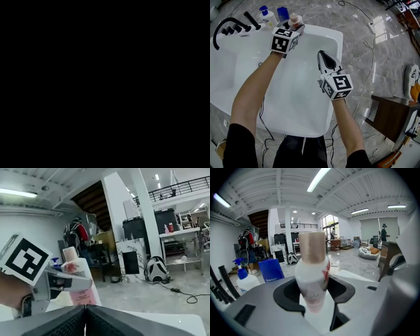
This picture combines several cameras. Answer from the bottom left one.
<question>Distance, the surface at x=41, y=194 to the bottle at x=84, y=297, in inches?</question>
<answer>About 137.4 in apart.</answer>
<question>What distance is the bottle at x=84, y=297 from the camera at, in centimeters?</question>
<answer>24.7 cm, roughly.</answer>
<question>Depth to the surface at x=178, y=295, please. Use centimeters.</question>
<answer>Somewhere near 128.7 cm.</answer>
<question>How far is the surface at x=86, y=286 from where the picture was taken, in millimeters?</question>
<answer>Depth: 236 mm.</answer>
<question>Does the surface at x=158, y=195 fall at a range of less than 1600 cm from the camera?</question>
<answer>yes</answer>
